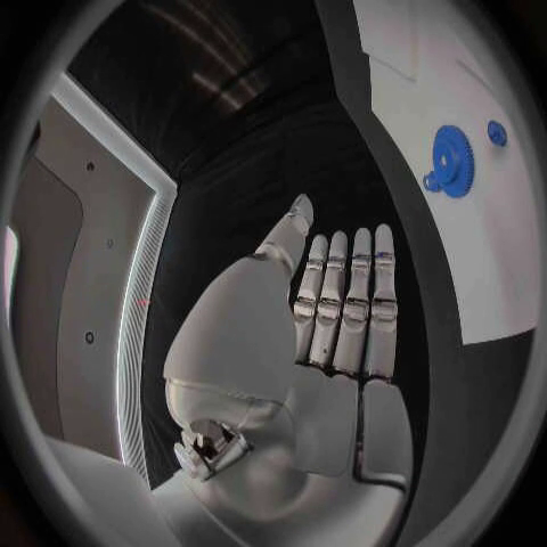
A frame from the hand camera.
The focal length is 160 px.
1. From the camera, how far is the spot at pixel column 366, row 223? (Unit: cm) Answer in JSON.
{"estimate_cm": 60}
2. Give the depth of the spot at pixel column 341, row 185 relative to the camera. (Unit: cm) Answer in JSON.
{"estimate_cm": 70}
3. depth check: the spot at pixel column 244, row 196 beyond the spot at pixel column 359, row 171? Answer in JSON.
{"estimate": true}
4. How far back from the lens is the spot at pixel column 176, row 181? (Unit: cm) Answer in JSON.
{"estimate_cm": 153}
